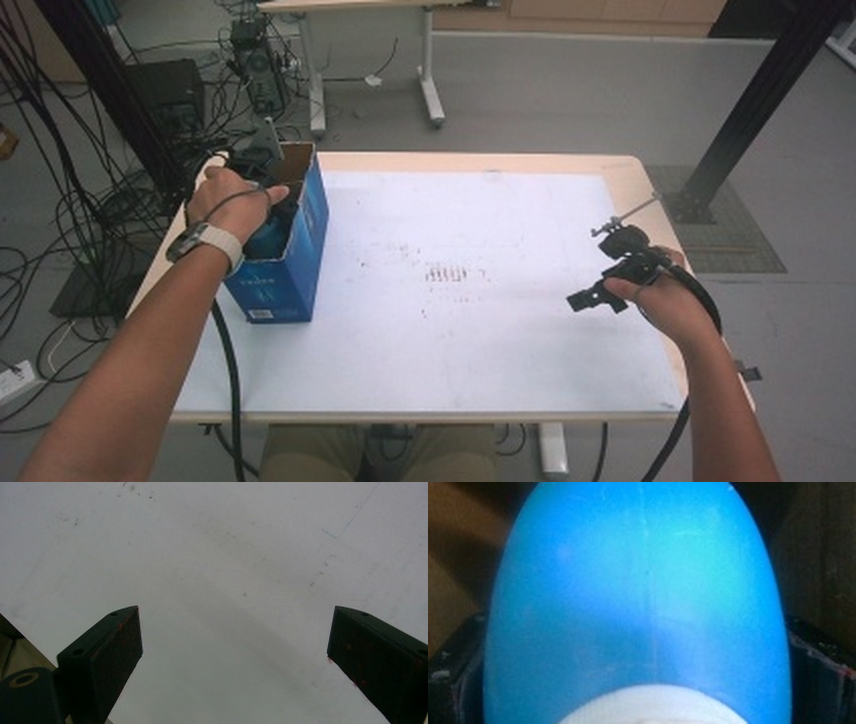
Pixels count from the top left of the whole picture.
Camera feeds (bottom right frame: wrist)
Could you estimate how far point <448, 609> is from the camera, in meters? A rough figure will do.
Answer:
0.08 m
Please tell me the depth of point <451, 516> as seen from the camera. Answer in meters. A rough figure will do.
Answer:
0.11 m
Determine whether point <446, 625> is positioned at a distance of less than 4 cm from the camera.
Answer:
no
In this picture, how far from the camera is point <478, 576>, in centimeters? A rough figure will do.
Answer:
12 cm
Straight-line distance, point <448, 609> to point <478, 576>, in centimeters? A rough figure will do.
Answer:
4 cm
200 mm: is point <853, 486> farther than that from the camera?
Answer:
no
